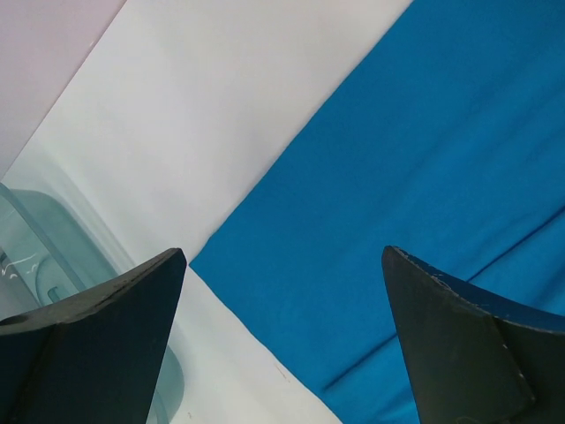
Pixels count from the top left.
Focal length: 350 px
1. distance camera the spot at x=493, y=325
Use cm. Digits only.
7.2
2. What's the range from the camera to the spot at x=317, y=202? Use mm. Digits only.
306
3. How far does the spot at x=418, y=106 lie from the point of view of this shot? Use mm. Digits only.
266
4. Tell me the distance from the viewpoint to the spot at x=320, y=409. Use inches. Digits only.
13.4
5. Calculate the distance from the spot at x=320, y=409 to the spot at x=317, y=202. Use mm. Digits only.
208
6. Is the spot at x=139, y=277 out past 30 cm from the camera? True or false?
False
